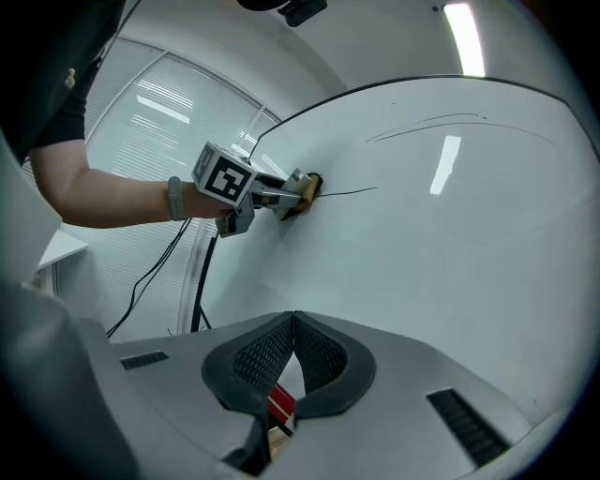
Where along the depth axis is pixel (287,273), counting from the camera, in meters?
About 0.276 meters
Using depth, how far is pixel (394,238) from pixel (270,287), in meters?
About 0.252 meters
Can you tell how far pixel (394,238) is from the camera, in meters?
About 0.175 meters
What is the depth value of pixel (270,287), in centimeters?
About 29.4 centimeters
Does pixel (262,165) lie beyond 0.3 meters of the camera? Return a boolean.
True
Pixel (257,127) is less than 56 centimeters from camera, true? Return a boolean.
False
